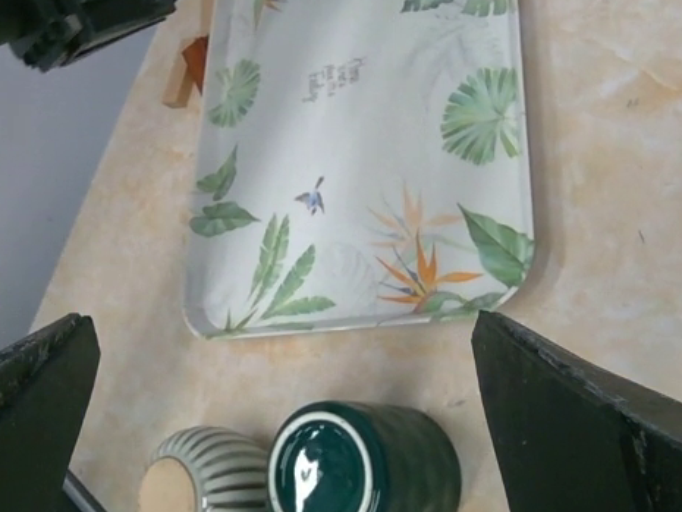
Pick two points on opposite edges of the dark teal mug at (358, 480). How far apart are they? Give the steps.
Physical size: about 11.2 cm
Edges: (269, 480), (459, 480)
Apparent size = 459 - 269 = 190 px
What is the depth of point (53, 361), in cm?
12.2
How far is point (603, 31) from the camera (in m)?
0.40
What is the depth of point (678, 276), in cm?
33.7
